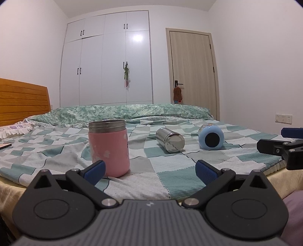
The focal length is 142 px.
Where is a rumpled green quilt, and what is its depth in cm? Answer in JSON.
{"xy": [123, 112], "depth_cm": 117.2}
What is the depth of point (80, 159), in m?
0.333
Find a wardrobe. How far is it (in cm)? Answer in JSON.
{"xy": [106, 66], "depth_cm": 220.6}
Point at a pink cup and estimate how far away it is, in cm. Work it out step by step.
Pixel: (109, 147)
Opposite edges: (106, 119), (111, 177)
Size in pixels = √((111 - 106)² + (177 - 119)²) = 58 px
True size ≈ 11.1 cm
Distance = focal length · true size / size in pixels = 142 · 11.1 / 58 = 27.2 cm
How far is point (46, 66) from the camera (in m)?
1.691
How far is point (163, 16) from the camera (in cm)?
214.4
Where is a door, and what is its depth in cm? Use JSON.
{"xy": [193, 76], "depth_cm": 231.1}
